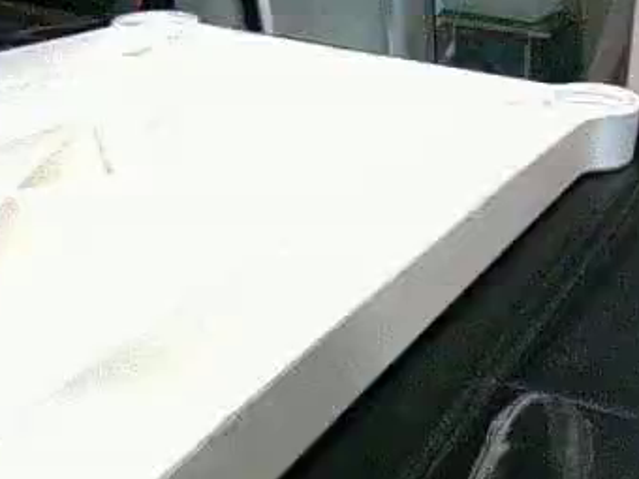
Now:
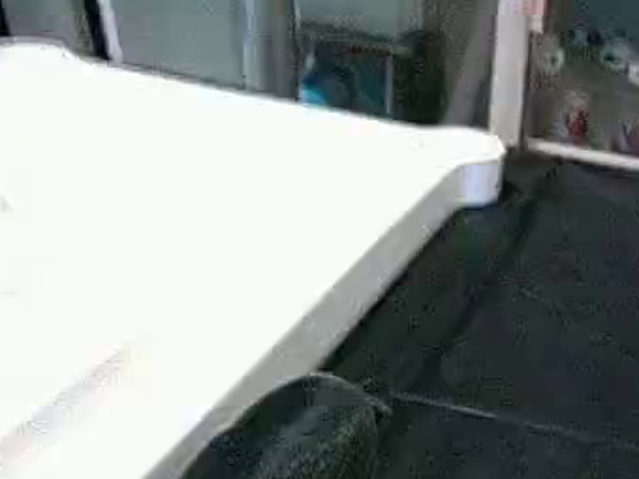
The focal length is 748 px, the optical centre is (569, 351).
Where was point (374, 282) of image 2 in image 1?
[484, 252]
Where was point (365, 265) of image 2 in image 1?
[473, 231]
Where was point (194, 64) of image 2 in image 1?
hidden
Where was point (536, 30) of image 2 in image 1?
out of view
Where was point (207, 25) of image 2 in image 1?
[356, 16]
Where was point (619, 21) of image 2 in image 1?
out of view
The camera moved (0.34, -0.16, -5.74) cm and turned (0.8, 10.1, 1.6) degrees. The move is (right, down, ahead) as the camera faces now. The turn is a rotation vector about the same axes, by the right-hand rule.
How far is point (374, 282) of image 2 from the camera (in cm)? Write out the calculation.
Same point in image 1: (484, 252)
Lens distortion: small
Without the rotation = (484, 252) rotated by (-0.8, -10.1, -1.6) degrees = (344, 264)
Shift in x = 344 − 374 = -30 px
Pixels from centre = 344 − 569 = -225 px
Depth = (focal length × move right − pixels from centre × move ahead) / shift = (748 × 0.34 − (-225) × (-5.74)) / (-30) = (254.32 − 1291.5) / (-30) = -1037.18 / (-30) = 34.6 cm
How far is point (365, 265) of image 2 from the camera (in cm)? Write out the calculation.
Same point in image 1: (473, 231)
Lens distortion: small
Without the rotation = (473, 231) rotated by (-0.8, -10.1, -1.6) degrees = (331, 242)
Shift in x = 331 − 365 = -34 px
Pixels from centre = 331 − 569 = -238 px
Depth = (focal length × move right − pixels from centre × move ahead) / shift = (748 × 0.34 − (-238) × (-5.74)) / (-34) = (254.32 − 1366.12) / (-34) = -1111.8 / (-34) = 32.7 cm
